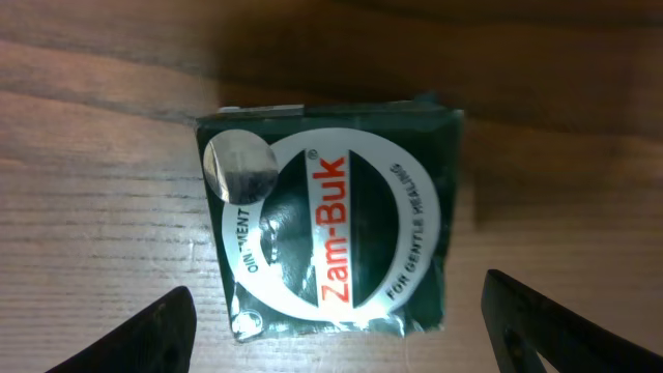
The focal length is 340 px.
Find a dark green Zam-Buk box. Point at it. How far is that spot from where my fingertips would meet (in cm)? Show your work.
Where the fingertips would meet: at (327, 308), depth: about 9.5 cm
Dark green Zam-Buk box: at (329, 176), depth: about 7.7 cm
Ahead = object depth - fingertip depth = 7.7 - 9.5 = -1.8 cm
Right of the fingertips: about 0.1 cm
Down from the fingertips: about -3.7 cm
Distance = sqrt(ahead^2 + right^2 + down^2) = sqrt((-1.8)^2 + 0.1^2 + (-3.7)^2) = 4.1 cm
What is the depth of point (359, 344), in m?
0.13
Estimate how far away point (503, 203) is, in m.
0.11
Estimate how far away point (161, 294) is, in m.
0.12
